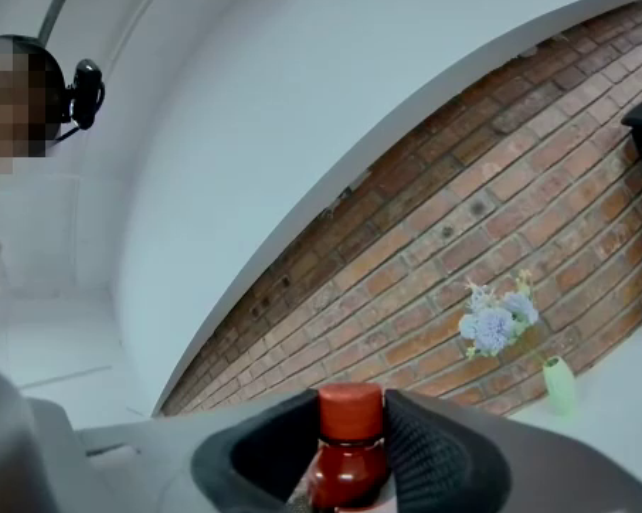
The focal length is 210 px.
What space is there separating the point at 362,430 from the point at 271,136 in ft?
2.020

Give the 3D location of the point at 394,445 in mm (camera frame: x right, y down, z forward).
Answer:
(31, 84, 70)

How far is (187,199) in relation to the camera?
0.775 m

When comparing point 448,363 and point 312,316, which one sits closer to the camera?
point 448,363

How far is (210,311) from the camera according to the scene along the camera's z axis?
2.217 feet

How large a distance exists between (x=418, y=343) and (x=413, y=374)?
0.085m

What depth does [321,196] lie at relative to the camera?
50.0 cm

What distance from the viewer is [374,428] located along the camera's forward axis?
0.079 m

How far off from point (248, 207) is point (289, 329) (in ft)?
1.273

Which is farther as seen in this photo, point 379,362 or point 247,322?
point 247,322

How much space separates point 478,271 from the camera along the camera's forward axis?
15.08 inches

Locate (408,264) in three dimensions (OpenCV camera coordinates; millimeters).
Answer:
(204, 15, 472)

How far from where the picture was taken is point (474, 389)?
14.03 inches

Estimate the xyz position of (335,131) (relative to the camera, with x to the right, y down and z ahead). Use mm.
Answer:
(24, -267, 430)

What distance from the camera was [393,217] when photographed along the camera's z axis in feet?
1.637

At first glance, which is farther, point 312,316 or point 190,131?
point 190,131

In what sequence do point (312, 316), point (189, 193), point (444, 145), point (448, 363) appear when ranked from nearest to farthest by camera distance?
point (448, 363) < point (444, 145) < point (312, 316) < point (189, 193)

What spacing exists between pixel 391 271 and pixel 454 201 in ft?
0.712

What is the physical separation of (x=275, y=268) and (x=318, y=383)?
15.52 inches

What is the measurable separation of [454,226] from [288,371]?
669 millimetres

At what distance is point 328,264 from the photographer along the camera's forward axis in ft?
1.954

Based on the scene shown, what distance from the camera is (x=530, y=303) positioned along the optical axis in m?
0.233

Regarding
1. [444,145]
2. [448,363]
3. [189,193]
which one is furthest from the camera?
[189,193]
